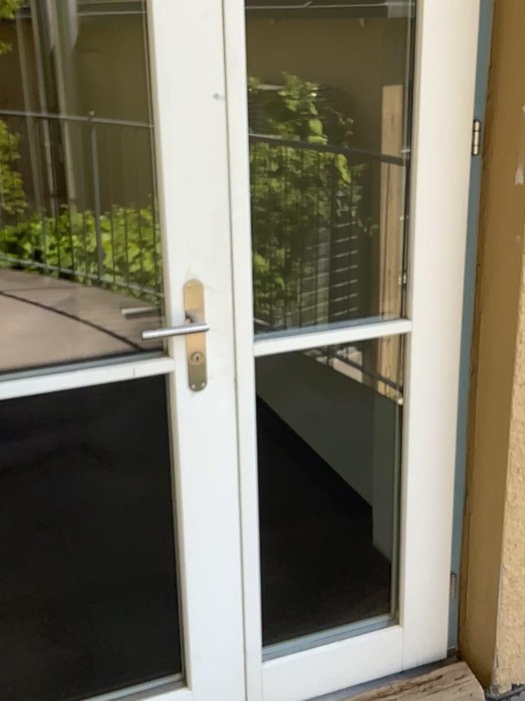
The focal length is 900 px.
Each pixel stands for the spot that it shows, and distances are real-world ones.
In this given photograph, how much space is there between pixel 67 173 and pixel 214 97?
10.6 ft

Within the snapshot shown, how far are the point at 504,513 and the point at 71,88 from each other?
11.2 ft

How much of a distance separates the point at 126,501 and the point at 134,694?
43.3 inches

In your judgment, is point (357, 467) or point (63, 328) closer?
point (63, 328)

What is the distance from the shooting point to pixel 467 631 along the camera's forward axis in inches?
86.7

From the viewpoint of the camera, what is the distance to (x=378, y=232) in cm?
280

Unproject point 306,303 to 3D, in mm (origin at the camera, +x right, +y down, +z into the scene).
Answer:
(146, -153, 2948)

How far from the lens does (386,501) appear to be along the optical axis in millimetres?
2167

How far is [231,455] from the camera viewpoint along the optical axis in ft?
6.09

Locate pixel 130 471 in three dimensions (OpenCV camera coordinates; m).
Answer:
(-0.46, 0.43, 3.20)

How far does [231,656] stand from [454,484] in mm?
649

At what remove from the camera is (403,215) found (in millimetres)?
1845

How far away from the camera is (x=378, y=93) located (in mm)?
2679

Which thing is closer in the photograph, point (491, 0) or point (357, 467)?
point (491, 0)

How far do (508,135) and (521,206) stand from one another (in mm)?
147

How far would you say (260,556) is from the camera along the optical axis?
2.76 m

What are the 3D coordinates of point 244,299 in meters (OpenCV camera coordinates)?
(-0.04, -0.10, 1.79)

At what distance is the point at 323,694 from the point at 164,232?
3.88ft

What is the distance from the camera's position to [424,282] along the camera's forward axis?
6.19ft

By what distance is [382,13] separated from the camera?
256cm
